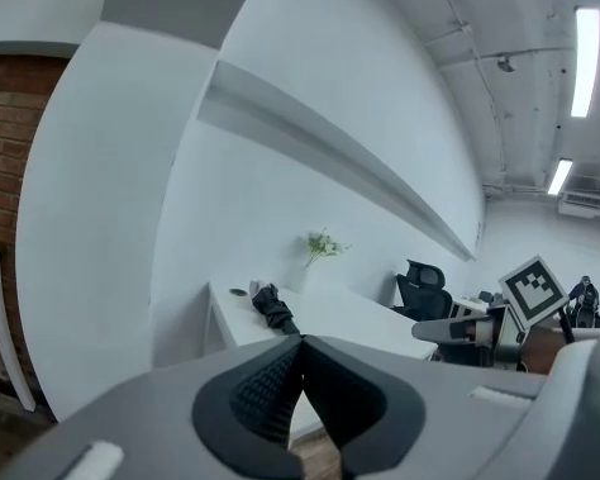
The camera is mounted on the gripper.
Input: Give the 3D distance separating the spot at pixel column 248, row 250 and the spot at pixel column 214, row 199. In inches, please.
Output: Approximately 9.2 inches.
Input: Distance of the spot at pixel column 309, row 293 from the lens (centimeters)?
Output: Approximately 86.0 centimeters.
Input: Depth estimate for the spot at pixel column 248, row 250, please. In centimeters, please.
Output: Approximately 73.8 centimeters.
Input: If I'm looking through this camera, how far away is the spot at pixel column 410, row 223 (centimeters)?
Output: Approximately 145.2 centimeters.
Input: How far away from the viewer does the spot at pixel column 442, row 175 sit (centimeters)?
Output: Approximately 144.5 centimeters.
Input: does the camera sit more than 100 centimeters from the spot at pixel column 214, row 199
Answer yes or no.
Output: No.
